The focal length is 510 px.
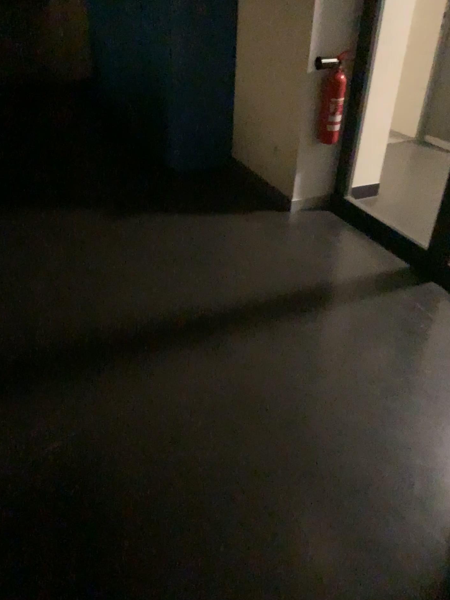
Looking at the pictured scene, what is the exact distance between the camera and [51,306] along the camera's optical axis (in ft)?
7.91

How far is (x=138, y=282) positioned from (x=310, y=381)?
105 centimetres

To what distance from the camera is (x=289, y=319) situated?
2.40m

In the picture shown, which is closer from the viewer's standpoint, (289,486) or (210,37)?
(289,486)

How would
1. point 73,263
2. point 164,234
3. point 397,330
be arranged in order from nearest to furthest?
1. point 397,330
2. point 73,263
3. point 164,234

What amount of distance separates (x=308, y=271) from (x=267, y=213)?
2.41 ft

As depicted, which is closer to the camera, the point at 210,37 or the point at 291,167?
the point at 291,167

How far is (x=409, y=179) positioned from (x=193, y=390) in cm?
279

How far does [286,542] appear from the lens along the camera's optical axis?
1.50 m

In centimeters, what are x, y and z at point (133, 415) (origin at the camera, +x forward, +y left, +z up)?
(187, 33, -42)

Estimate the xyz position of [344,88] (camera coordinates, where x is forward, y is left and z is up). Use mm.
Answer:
(3030, -711, 1259)

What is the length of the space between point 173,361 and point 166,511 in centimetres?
68

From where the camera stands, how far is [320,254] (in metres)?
2.92

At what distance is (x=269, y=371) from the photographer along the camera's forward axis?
2090 mm

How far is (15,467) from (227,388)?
2.58ft

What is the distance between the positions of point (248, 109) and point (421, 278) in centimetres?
176

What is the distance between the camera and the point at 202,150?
3907 mm

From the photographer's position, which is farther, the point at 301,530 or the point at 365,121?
the point at 365,121

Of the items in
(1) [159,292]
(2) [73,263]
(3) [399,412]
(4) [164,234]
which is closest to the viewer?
(3) [399,412]

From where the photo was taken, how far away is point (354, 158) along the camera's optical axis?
3.25 meters

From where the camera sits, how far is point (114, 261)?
2.78m

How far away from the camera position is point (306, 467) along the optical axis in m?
1.71

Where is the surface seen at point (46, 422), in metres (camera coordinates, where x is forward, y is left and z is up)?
(1.83, 0.63, -0.43)
